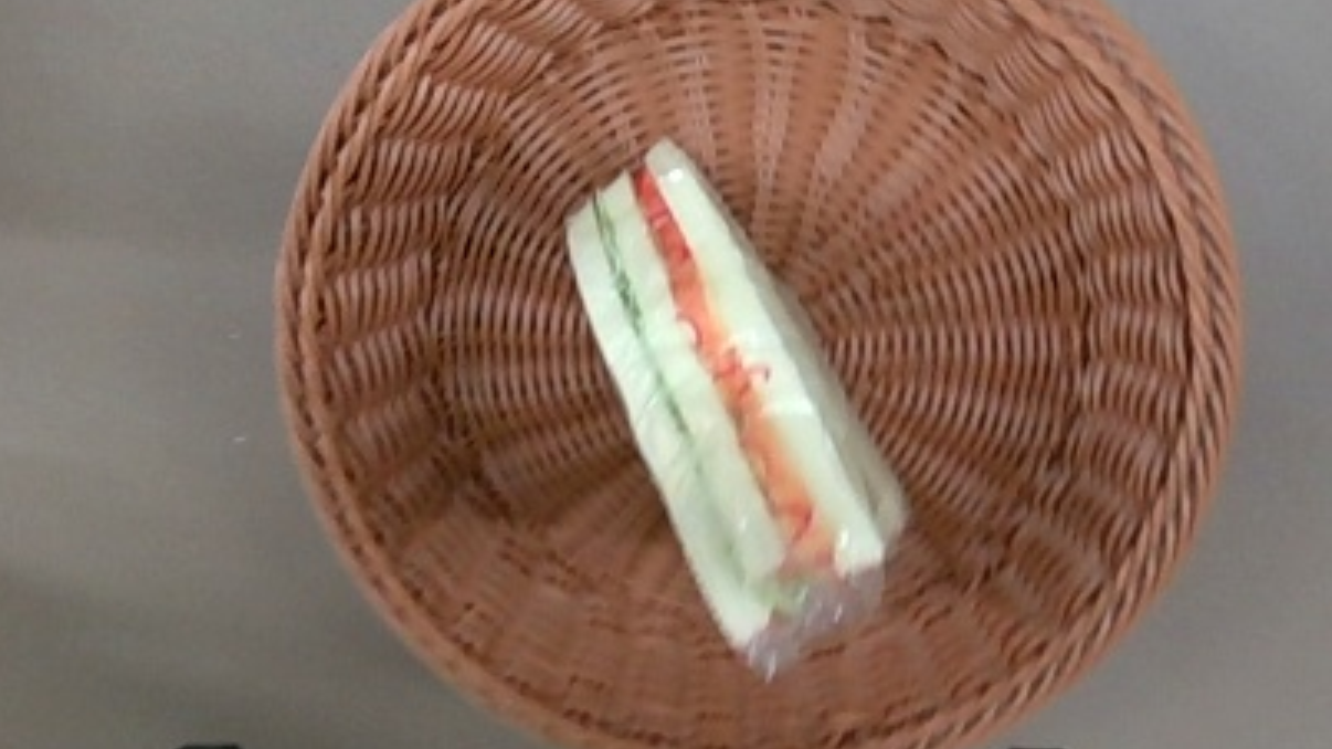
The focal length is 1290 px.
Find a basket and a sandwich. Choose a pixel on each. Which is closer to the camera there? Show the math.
Basket: pixel (1055, 140), depth ≈ 40.1 cm
Sandwich: pixel (730, 402), depth ≈ 35.2 cm
Comparison: 35.2 < 40.1
Closer: sandwich
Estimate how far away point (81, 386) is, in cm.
46.2
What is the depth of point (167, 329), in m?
0.46
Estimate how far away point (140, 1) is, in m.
0.42
